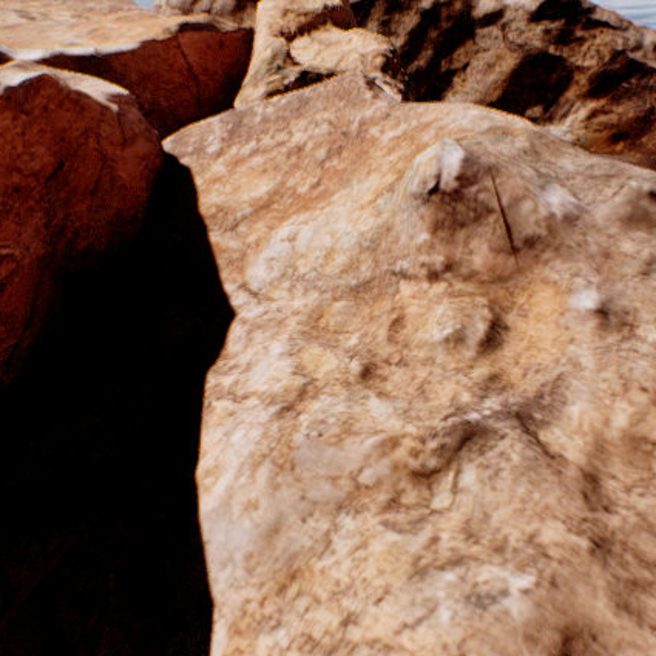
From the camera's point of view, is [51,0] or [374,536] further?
[51,0]

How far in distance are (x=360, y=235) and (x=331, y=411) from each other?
6230mm

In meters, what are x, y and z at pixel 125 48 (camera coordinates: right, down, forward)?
(-10.45, -14.48, 28.11)

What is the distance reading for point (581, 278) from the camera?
1167 cm

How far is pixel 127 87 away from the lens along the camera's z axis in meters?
28.7

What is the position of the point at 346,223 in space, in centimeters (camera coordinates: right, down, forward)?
(65, -325, 1594)

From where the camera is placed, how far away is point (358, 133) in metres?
18.5

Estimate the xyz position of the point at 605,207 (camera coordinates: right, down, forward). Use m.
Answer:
(7.37, -3.14, 12.85)

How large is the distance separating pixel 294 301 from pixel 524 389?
736cm

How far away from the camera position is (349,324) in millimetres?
13590

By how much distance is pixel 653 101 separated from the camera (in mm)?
35984

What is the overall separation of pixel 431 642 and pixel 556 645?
1699 millimetres

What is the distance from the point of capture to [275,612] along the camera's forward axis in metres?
8.16

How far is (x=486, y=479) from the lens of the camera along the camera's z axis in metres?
8.63

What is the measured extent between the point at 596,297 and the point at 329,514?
313 inches

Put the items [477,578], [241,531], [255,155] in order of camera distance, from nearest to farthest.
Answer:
[477,578] < [241,531] < [255,155]

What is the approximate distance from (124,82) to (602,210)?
25.8m

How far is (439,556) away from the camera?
7656 millimetres

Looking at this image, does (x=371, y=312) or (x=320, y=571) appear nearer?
(x=320, y=571)

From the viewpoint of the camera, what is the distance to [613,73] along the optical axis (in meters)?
36.6

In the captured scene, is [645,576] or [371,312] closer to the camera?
[645,576]

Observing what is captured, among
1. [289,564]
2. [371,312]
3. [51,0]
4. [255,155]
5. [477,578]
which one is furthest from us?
[51,0]

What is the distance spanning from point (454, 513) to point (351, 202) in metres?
11.1
